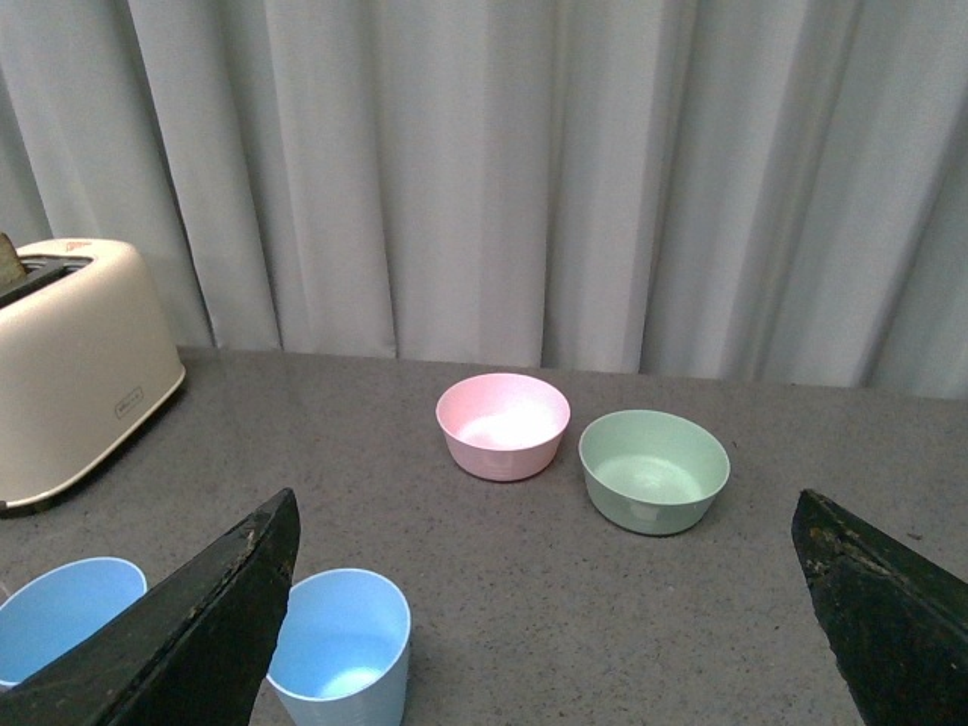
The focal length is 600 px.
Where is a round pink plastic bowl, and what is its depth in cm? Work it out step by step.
Position in the image: (502, 427)
Edge pixels: (440, 427), (566, 427)
Span in the image = 566 − 440 = 126 px
True span ≈ 11.3 cm
Distance = focal length × true span ÷ span in the image = 600 × 11.3 ÷ 126 = 53.8 cm
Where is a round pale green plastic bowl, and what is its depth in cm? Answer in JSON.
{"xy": [652, 471], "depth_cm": 52.7}
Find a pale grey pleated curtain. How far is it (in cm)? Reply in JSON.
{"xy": [499, 167], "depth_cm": 57.3}
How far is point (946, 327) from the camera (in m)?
0.632
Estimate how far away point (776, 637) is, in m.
0.389
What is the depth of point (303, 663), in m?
0.341
